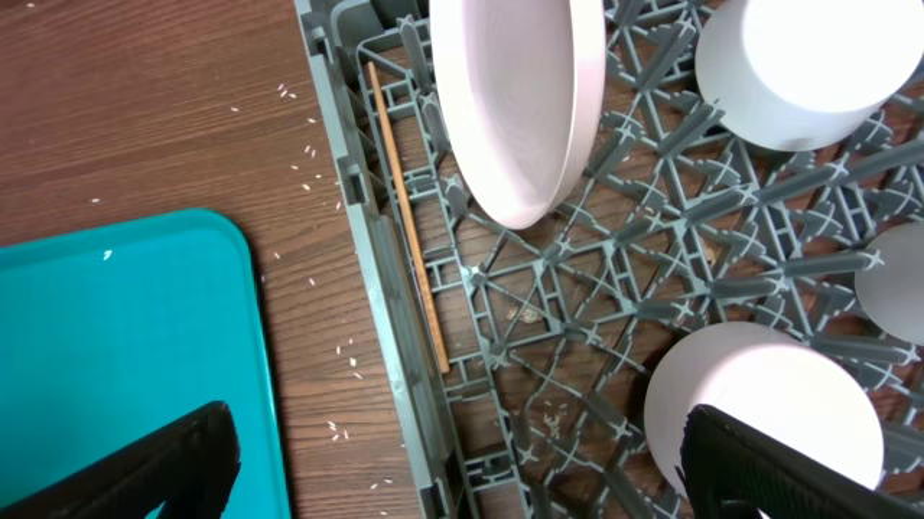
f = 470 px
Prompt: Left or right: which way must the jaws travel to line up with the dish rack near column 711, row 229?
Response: right

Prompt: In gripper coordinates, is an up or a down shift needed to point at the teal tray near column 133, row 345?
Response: down

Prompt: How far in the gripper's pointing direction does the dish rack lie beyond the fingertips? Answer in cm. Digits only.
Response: 23.8

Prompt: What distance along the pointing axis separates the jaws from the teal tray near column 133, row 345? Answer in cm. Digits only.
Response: 23.7

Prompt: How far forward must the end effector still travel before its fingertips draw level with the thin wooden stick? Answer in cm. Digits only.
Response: 31.3

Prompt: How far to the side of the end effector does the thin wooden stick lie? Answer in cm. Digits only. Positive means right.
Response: -6.7

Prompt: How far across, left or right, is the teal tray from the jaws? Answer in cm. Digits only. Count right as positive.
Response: -26.2

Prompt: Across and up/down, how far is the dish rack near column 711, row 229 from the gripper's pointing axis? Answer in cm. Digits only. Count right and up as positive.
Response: 17.8, -4.8

